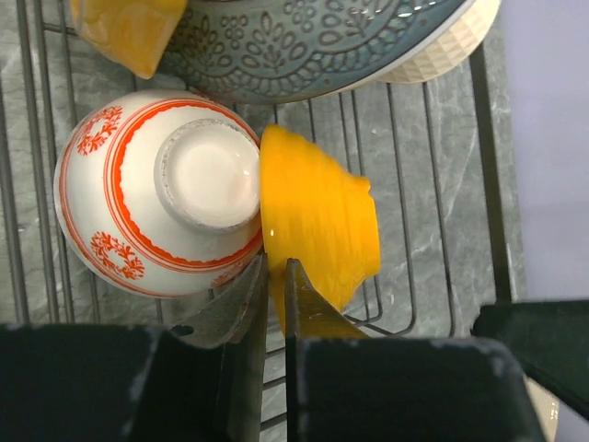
<question>tool tip to the patterned bowl @ (260, 51), distance please
A) 4.4 cm
B) 2.1 cm
C) 9.0 cm</question>
<answer>C</answer>
